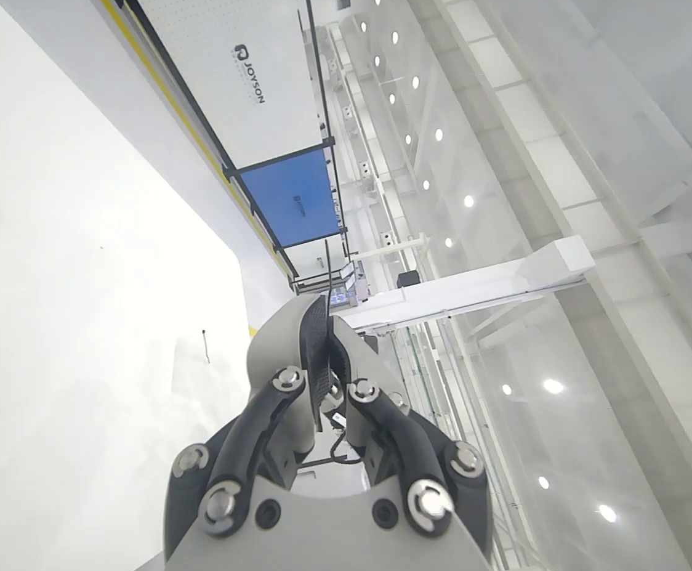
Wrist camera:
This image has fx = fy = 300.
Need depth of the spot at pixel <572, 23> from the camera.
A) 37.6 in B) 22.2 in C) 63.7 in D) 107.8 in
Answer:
D
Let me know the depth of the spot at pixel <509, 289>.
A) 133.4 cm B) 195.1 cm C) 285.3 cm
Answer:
C
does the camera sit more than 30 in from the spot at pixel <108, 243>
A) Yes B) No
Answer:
B
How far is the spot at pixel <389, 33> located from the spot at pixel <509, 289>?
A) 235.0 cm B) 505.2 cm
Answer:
B
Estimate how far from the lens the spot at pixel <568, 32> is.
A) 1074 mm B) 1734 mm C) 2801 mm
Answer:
C
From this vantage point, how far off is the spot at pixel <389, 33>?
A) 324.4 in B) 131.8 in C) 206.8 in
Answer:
C
